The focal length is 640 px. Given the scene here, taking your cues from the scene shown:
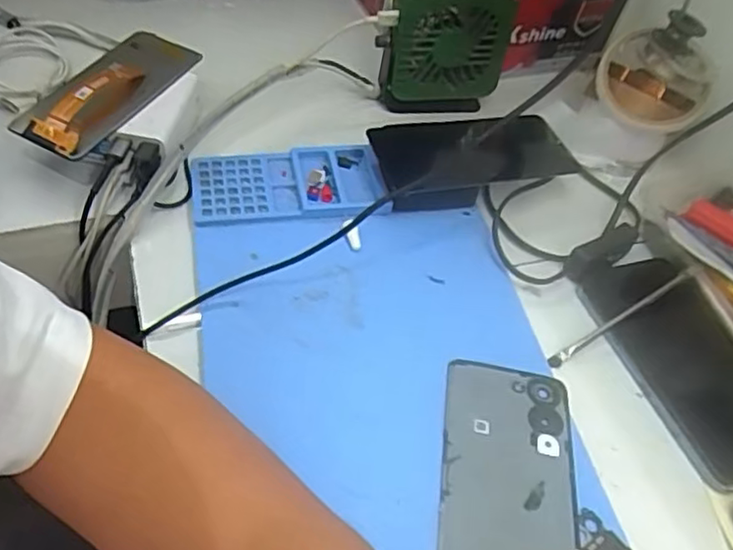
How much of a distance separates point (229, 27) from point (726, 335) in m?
0.550

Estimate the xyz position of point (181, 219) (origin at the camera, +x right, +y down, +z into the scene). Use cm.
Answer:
(-14.1, -4.3, 47.3)

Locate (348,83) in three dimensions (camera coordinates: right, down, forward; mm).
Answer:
(-18, -167, 559)

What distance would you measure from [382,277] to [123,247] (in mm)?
185

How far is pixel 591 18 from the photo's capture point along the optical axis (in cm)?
60.8

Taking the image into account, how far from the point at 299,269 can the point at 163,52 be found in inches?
9.27

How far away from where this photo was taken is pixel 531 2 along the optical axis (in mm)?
577

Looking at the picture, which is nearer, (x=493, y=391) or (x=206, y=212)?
(x=493, y=391)

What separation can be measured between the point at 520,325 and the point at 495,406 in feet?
0.220

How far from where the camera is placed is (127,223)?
0.438 meters

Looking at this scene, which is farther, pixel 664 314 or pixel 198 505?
pixel 664 314

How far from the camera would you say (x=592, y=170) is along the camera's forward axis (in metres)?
0.573

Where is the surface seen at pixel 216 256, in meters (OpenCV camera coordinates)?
(-0.103, -0.013, 0.428)

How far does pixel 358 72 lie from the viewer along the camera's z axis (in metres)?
0.552

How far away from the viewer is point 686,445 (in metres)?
0.418

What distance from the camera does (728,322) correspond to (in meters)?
0.466

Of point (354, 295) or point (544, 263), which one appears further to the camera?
point (544, 263)

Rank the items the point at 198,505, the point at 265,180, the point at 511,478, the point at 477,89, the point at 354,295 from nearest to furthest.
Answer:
the point at 198,505
the point at 511,478
the point at 354,295
the point at 265,180
the point at 477,89

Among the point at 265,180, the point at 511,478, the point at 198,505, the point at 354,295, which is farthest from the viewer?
the point at 265,180

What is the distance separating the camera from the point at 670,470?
0.410 meters

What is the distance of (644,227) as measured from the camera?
0.527 metres

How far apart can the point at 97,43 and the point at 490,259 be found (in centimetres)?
40.8

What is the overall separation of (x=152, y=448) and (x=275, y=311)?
0.487 feet
